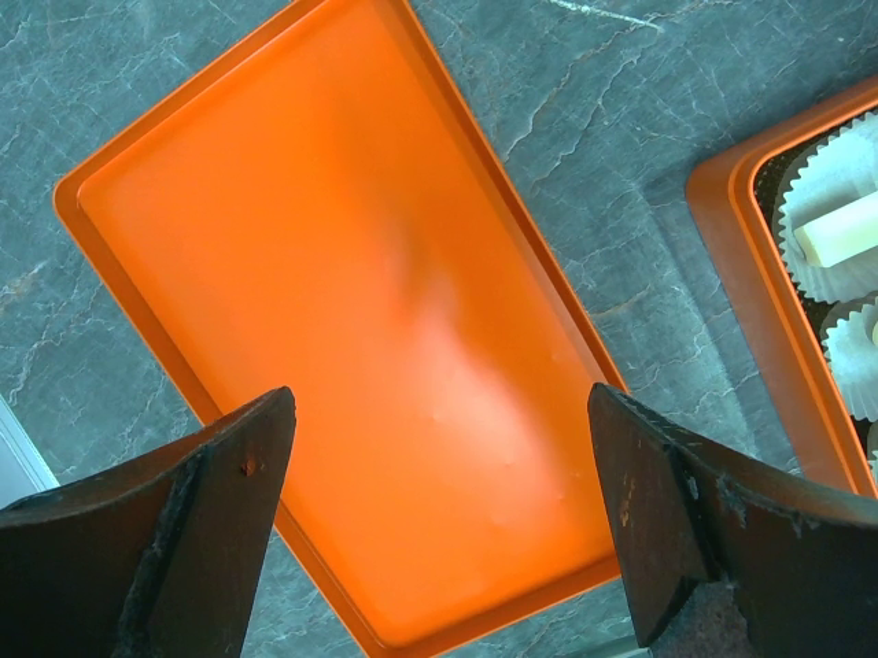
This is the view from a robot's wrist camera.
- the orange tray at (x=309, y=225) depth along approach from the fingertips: 0.132 m
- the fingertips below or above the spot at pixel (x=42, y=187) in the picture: Below
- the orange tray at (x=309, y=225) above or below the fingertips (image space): Above
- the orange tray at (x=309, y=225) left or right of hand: Left
